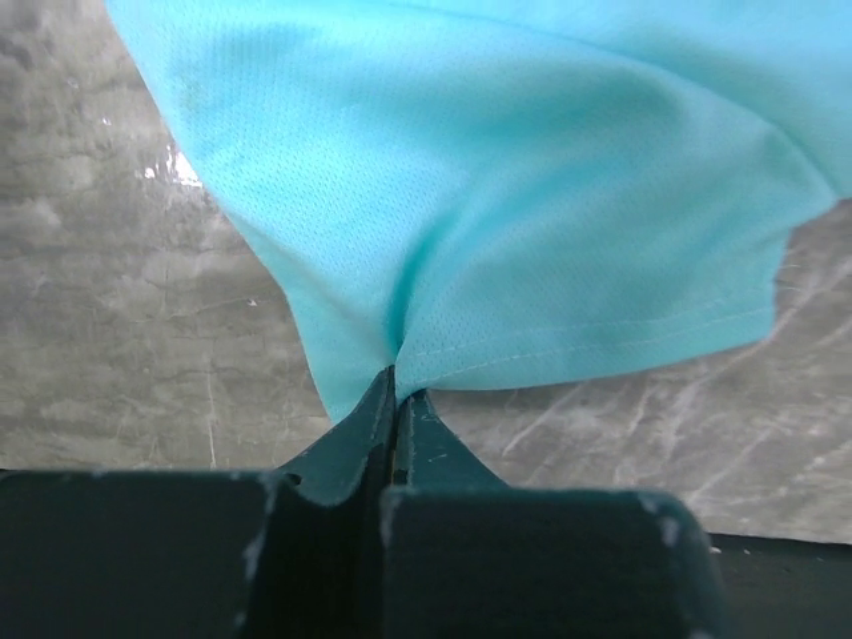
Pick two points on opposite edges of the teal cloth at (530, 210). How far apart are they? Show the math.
True span ≈ 15.8 cm
Opposite edges: (225, 210), (824, 210)
Span in the image = 824 - 225 = 599 px
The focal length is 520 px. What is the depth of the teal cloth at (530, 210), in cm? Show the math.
Depth = focal length · true span / span in the image = 520 · 15.8 / 599 = 13.7 cm
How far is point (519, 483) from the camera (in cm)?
18.9
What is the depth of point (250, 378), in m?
0.171
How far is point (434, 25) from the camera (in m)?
0.119
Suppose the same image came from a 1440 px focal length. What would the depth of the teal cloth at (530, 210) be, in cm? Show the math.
Depth = focal length · true span / span in the image = 1440 · 15.8 / 599 = 38.0 cm
